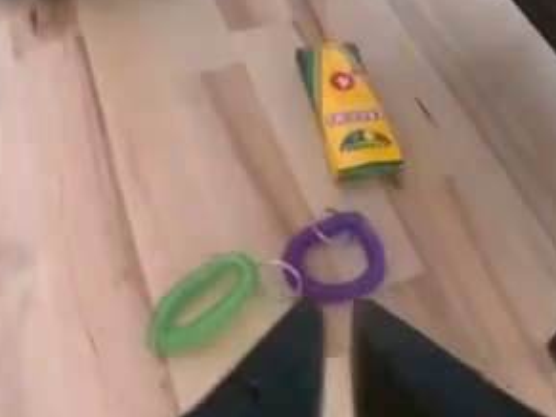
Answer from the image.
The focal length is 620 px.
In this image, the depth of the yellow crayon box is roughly 13.5in.
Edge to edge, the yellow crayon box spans 1.4in.
